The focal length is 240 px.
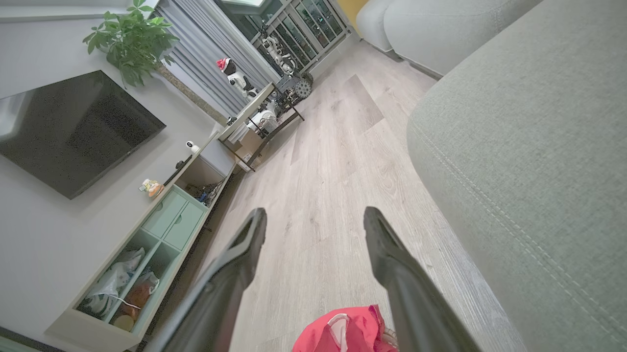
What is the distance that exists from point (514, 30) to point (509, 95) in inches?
6.85

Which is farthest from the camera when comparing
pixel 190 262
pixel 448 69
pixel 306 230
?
pixel 190 262

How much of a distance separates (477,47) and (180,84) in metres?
2.940

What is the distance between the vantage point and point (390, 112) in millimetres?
1295

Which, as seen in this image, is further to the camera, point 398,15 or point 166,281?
point 166,281

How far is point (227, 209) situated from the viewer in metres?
2.226

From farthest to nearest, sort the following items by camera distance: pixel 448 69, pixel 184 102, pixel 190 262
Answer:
pixel 184 102
pixel 190 262
pixel 448 69

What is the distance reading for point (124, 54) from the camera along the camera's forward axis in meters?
2.358

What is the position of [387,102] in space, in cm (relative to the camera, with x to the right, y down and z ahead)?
(42.0, -42.1, 139.8)

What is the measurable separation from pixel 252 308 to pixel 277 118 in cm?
276.7

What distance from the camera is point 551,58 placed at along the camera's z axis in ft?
0.922

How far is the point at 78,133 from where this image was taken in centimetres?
174.0

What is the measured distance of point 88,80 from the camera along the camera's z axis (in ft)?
6.685

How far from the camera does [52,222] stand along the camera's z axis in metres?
1.418

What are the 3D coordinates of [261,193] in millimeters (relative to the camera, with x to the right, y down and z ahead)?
(-389, 133, 1857)

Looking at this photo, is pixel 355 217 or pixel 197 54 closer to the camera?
pixel 355 217

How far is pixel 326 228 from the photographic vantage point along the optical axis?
0.998 m

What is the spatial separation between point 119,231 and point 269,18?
10.687 feet

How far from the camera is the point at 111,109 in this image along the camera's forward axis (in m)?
2.058

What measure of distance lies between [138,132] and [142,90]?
2.278 ft

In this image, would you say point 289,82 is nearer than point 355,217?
No

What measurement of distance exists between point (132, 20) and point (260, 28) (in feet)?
4.648

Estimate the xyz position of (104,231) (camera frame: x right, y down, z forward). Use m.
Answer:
(-1.399, 0.372, 1.610)
